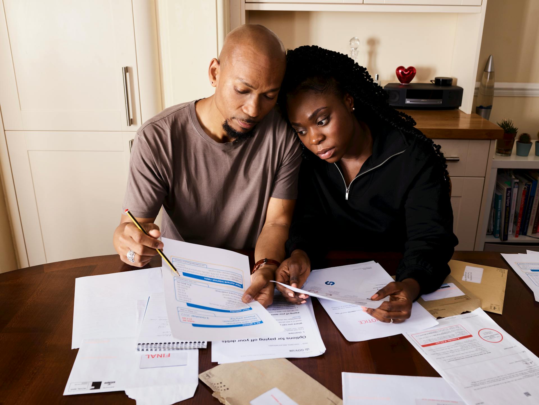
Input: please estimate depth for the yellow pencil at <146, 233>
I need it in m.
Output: Around 1.31 m.
